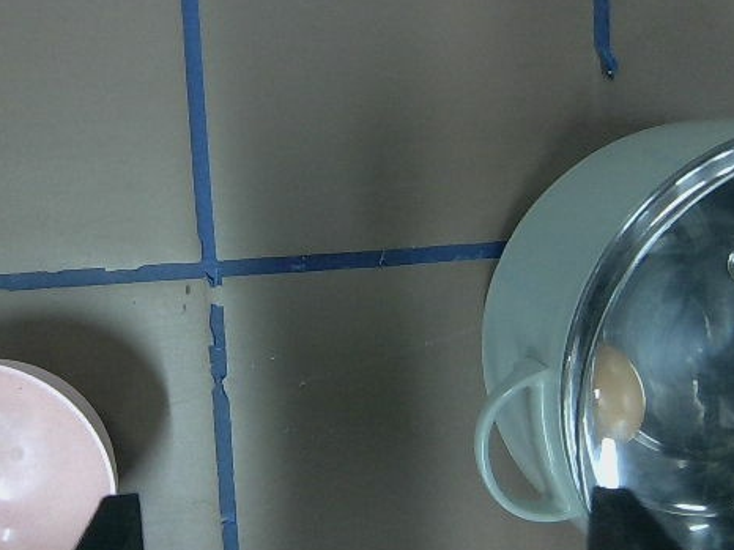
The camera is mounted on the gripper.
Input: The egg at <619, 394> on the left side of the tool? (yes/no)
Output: no
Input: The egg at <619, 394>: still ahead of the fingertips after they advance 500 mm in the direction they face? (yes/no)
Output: no
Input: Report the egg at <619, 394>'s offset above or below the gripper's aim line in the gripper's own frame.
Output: 47 mm down
